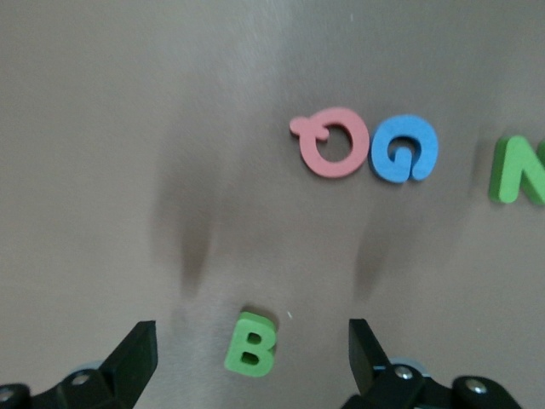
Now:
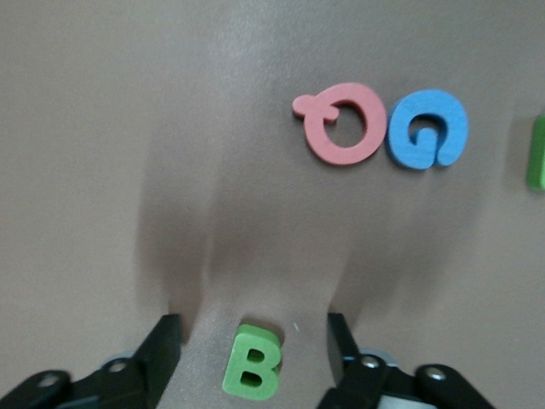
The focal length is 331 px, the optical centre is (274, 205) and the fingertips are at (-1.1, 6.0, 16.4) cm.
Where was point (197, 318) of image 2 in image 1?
[204, 305]
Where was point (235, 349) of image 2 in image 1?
[236, 333]
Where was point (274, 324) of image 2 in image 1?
[271, 312]
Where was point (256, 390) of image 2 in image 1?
[254, 368]
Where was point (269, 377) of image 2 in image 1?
[265, 357]
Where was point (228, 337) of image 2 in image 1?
[231, 322]
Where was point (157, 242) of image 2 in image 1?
[169, 238]
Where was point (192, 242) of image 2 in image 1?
[200, 239]
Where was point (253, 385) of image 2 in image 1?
[251, 364]
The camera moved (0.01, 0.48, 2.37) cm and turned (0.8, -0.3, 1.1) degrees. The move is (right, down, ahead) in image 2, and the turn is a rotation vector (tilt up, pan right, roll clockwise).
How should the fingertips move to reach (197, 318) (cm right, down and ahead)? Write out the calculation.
Same point in image 1: (204, 305)
Lens distortion: small
Without the rotation = (204, 305) rotated by (-0.8, 0.3, -1.1) degrees = (207, 311)
Shift in x = 207 - 197 = 10 px
Pixels from centre = 207 - 274 = -67 px
Depth = (focal length × move right - pixels from centre × move ahead) / shift = (331 × 0.01 - (-67) × 2.37) / 10 = (3.31 - (-158.79)) / 10 = 162.1 / 10 = 16.2 cm
Right of the camera = (x - centre x) × depth / focal length = (197 - 274) × 16.2 / 331 = -3.8 cm
Down from the camera = (y - centre y) × depth / focal length = (318 - 205) × 16.2 / 331 = 5.5 cm
Offset = (right, down, depth) - fingertips = (-3.8, 5.5, 16.2) - (-1.1, 6.0, 16.4) = (-2.7, -0.5, -0.2) cm
Between the fingers? maybe
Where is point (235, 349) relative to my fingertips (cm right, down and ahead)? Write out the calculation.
Same point in image 1: (236, 333)
Lens distortion: small, but the parallax is too slight for a reliable depth
Estimated depth ≈ 14.4 cm
Right of the camera = (x - centre x) × depth / focal length = (235 - 274) × 14.4 / 331 = -1.7 cm
Down from the camera = (y - centre y) × depth / focal length = (349 - 205) × 14.4 / 331 = 6.3 cm
Offset = (right, down, depth) - fingertips = (-1.7, 6.3, 14.4) - (-1.1, 6.0, 16.4) = (-0.6, 0.3, -2.0) cm
Between the fingers? yes
